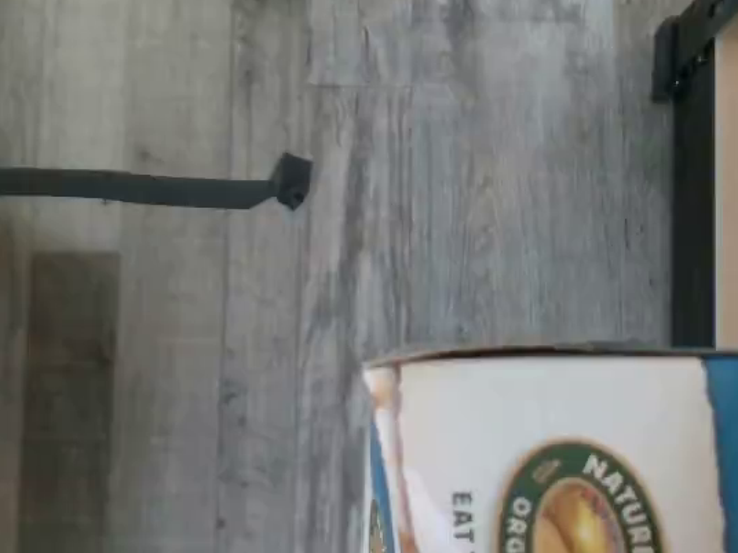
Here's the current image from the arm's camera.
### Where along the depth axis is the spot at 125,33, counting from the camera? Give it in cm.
55.2 cm

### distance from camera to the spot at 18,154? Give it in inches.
21.3 in

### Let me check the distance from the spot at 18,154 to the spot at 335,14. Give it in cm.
22.3 cm

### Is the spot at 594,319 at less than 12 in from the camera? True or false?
false

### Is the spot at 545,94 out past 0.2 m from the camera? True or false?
true

